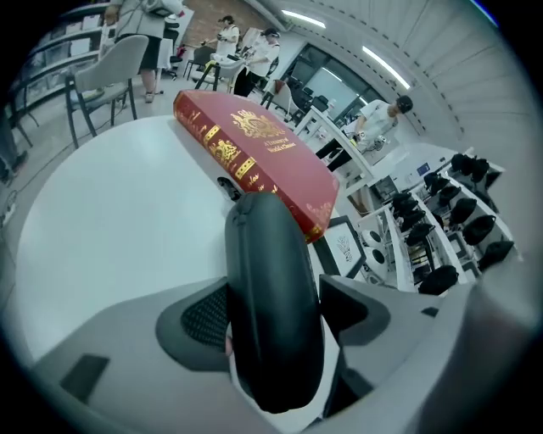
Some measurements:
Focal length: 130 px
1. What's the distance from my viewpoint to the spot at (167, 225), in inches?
3.8 inches.
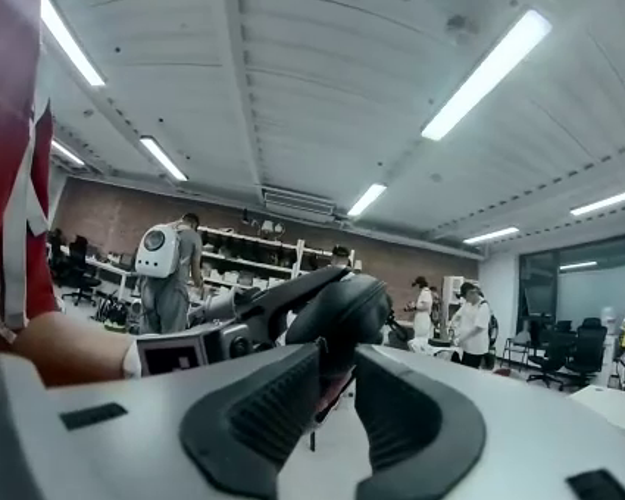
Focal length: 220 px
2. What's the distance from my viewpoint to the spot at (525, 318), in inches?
141.5 inches.
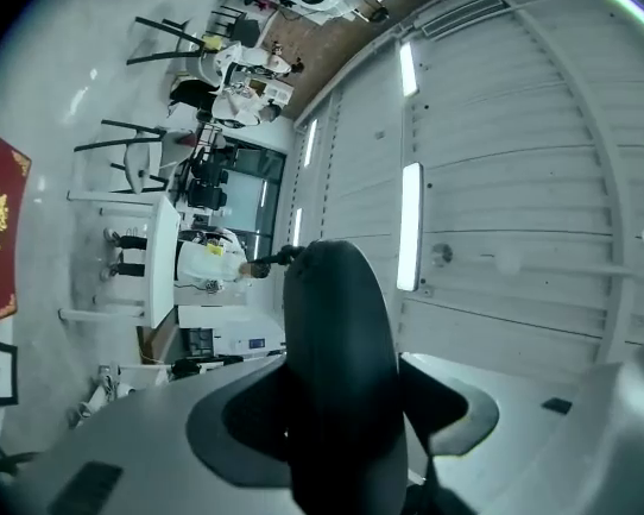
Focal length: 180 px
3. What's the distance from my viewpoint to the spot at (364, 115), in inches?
107.8 inches.
